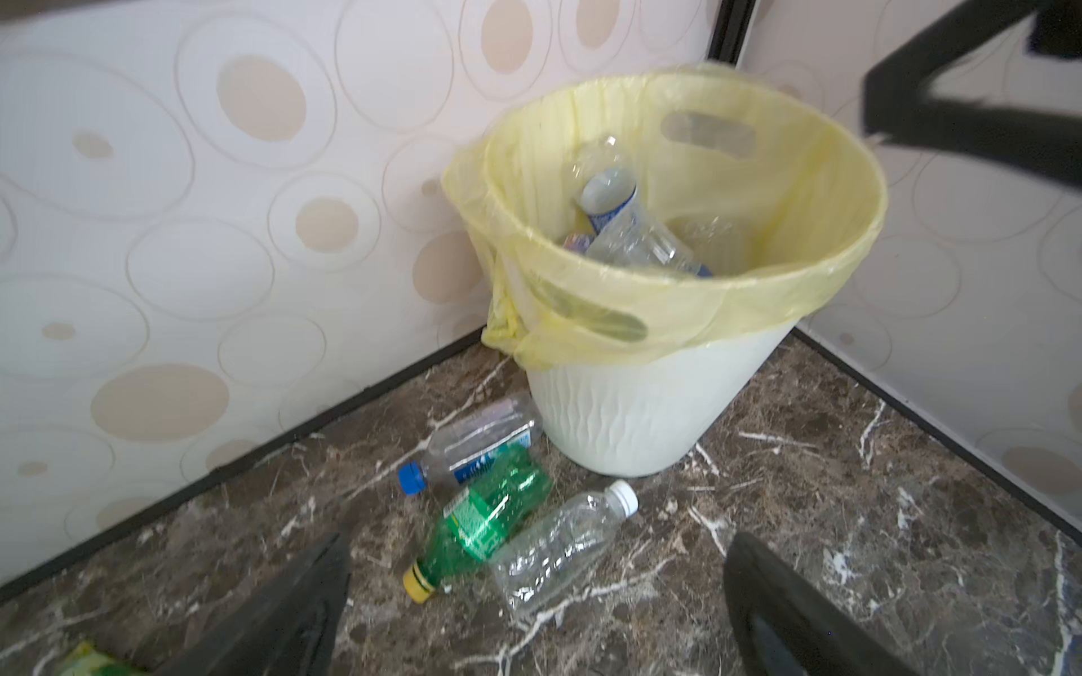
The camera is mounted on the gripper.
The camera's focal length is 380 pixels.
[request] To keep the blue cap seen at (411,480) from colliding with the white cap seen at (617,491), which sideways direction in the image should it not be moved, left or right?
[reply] Right
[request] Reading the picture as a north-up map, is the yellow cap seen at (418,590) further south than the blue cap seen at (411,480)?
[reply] Yes
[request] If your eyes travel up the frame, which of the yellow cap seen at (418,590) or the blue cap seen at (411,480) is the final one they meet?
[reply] The blue cap
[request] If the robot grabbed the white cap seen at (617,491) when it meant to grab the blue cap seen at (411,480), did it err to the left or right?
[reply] Right
